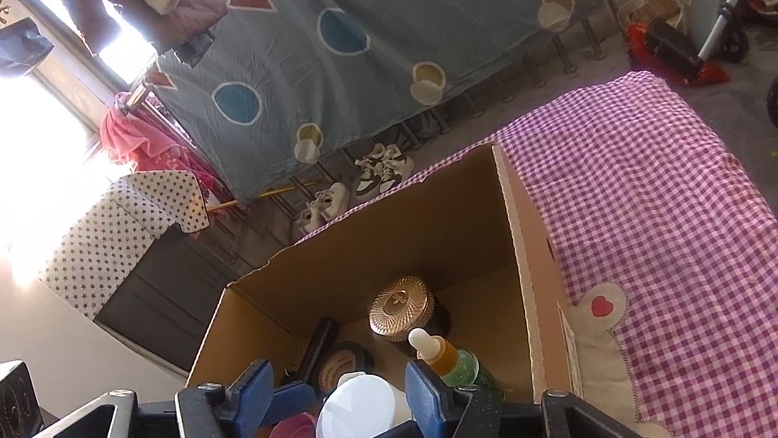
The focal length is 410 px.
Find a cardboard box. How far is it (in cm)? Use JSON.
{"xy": [468, 230], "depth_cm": 30.2}
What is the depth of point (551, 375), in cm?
14.3
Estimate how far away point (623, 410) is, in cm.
18.8
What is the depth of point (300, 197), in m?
1.951
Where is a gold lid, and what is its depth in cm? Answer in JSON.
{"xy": [404, 304], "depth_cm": 31.4}
